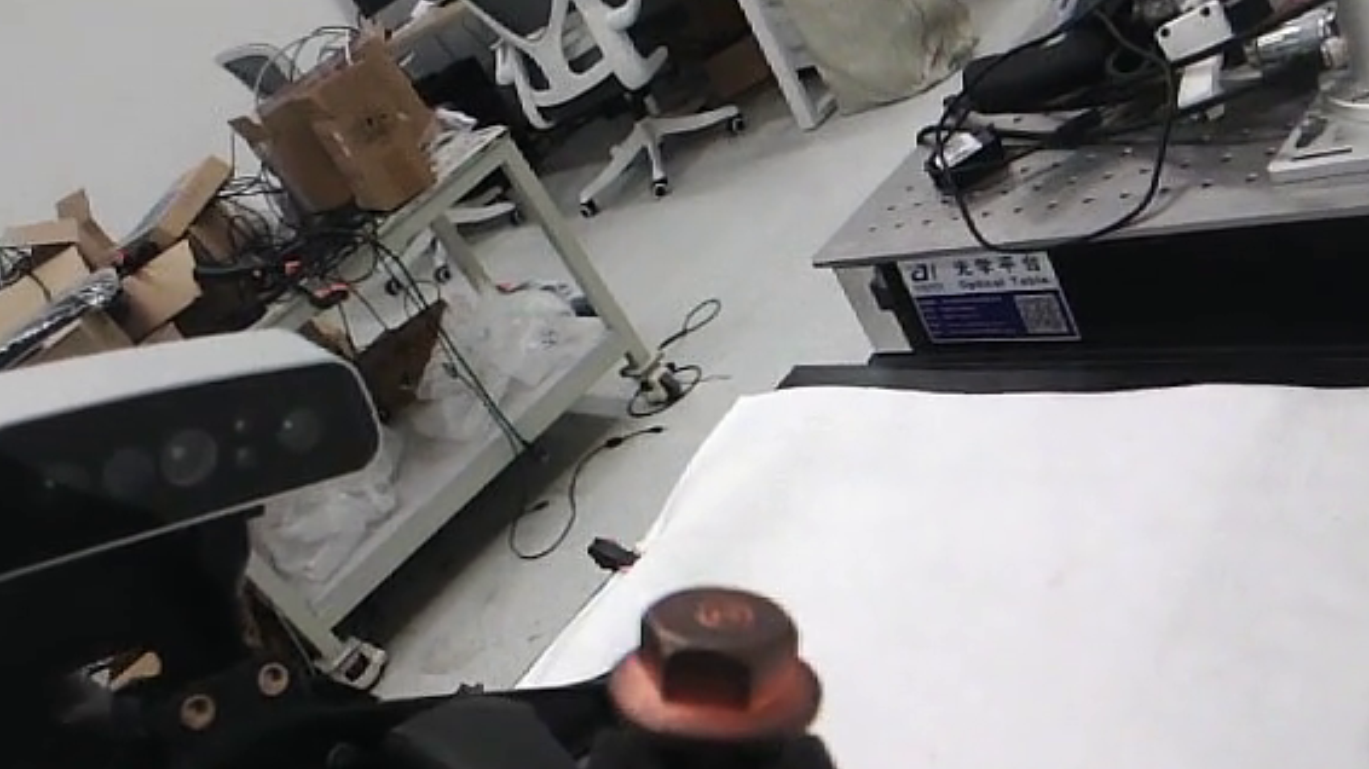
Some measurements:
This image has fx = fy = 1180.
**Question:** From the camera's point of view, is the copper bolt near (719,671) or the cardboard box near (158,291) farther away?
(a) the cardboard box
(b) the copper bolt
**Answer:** a

